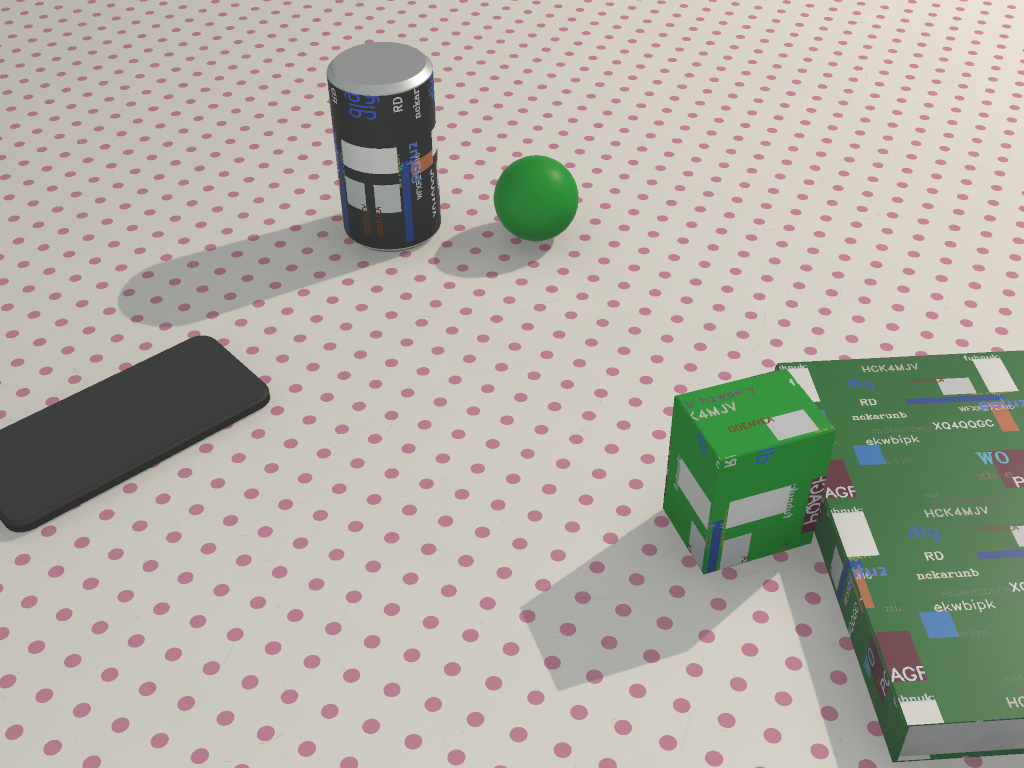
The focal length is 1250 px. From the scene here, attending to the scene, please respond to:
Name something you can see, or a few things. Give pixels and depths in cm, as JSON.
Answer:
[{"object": "box", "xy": [746, 469], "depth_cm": 58.1}, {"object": "phone", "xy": [121, 429], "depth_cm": 69.4}]

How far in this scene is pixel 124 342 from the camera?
76.5 centimetres

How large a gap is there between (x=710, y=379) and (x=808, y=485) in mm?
142

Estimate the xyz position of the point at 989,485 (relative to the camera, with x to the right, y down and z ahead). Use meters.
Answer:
(0.240, 0.051, 0.629)

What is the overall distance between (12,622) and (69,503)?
0.242ft

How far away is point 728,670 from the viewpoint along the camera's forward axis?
580 mm

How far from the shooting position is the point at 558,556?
2.076 feet

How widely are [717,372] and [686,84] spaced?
0.357 m

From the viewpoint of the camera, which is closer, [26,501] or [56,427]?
[26,501]

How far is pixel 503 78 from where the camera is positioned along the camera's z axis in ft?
3.340

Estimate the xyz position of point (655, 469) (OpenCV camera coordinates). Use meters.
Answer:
(0.078, 0.046, 0.679)

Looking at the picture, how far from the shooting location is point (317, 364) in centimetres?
74.8

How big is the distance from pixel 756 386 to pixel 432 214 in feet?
0.993

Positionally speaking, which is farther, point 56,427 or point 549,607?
point 56,427

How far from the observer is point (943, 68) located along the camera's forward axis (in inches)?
40.38

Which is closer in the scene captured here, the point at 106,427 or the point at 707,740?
the point at 707,740

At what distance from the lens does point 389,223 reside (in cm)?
81.5

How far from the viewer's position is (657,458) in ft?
2.249
